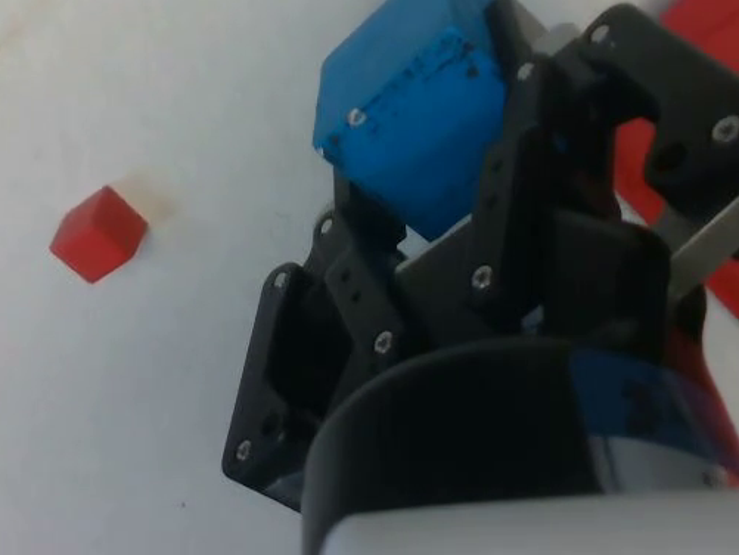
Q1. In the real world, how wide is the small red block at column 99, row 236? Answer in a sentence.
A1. The small red block at column 99, row 236 has a width of 0.040 metres.

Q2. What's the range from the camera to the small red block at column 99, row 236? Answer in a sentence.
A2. The depth of the small red block at column 99, row 236 is 0.417 metres.

